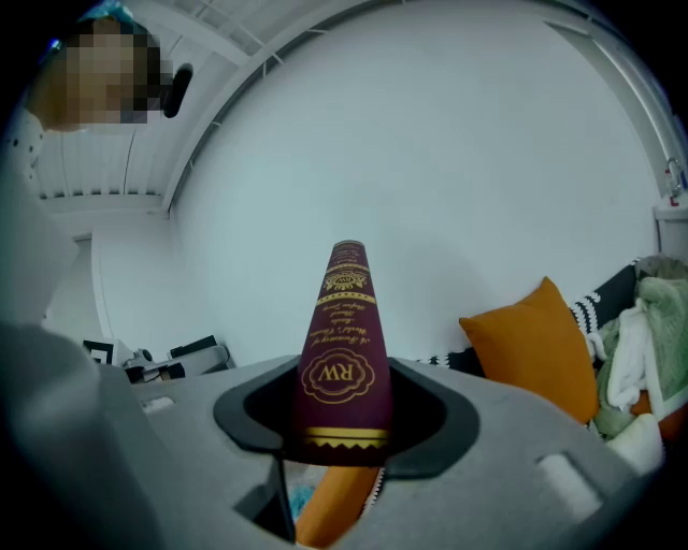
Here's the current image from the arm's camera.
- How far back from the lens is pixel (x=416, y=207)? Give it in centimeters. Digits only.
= 47.5
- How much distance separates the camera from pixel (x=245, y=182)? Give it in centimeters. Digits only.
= 75.3
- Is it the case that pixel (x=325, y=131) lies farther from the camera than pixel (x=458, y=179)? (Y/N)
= Y
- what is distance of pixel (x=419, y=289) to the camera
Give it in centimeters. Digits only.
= 51.6
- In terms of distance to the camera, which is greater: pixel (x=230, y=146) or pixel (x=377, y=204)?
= pixel (x=230, y=146)
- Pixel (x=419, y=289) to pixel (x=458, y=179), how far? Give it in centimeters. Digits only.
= 37.9
